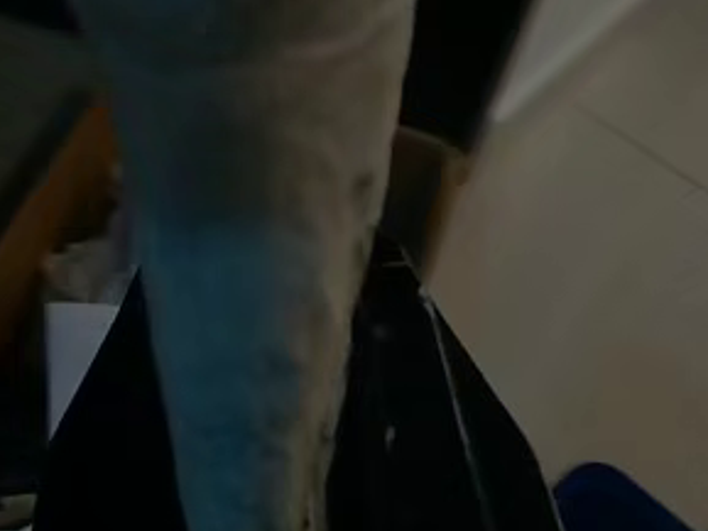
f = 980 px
The scene depth at pixel (309, 439) is 6.2 cm.
The camera is separated from pixel (427, 456) by 7.2 cm.
Depth comparison of pixel (305, 488) and pixel (74, 319): the farther is pixel (74, 319).
Along the viewing axis, pixel (25, 106) lies beyond the broom handle seen at (258, 245) by 79.7 cm.
The broom handle seen at (258, 245) and pixel (74, 319) are 60.2 cm apart.
The camera is separated from pixel (224, 475) by 6.2 cm.
The distance separating pixel (224, 475) and pixel (309, 439) is roughly 0.6 cm.
